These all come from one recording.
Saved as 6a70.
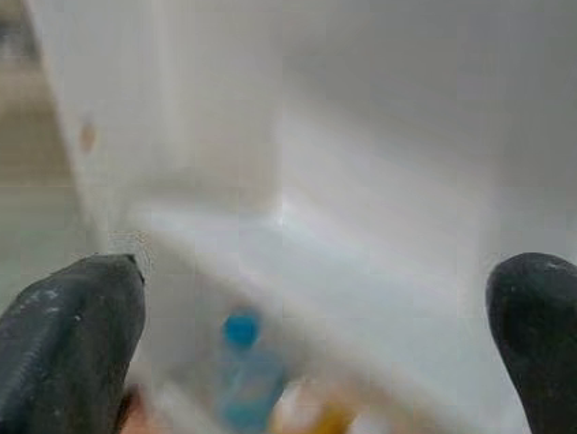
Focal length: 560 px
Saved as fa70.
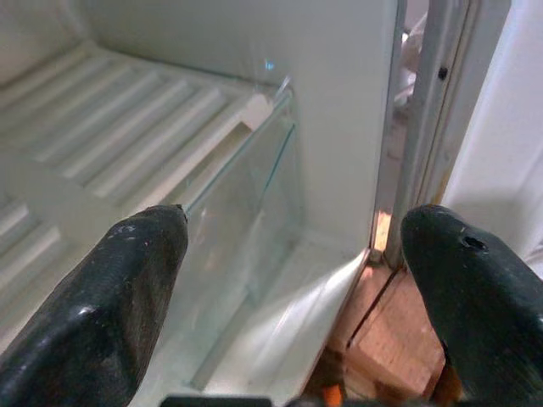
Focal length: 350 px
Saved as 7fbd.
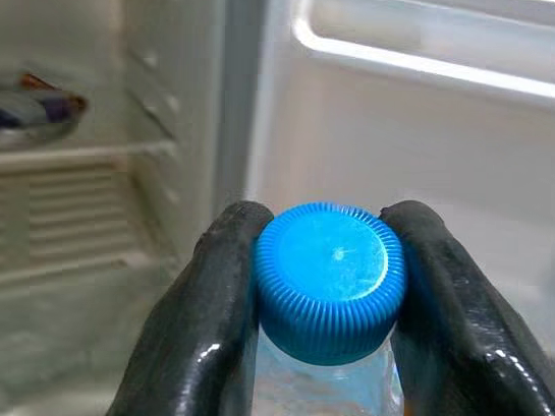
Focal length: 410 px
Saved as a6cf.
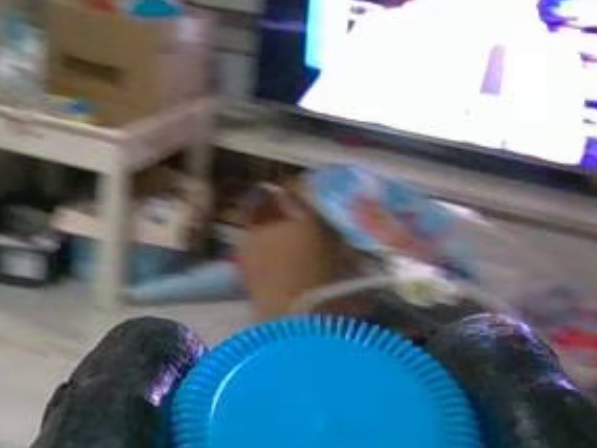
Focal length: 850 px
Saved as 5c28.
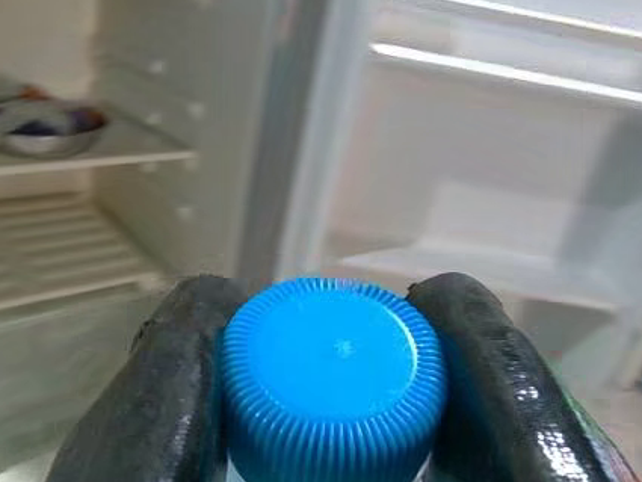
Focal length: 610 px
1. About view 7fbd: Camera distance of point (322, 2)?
About 9.6 in.
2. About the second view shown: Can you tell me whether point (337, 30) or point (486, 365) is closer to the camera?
Point (486, 365).
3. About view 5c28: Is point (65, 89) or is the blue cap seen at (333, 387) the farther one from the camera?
Point (65, 89).
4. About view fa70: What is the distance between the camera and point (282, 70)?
About 10.8 in.
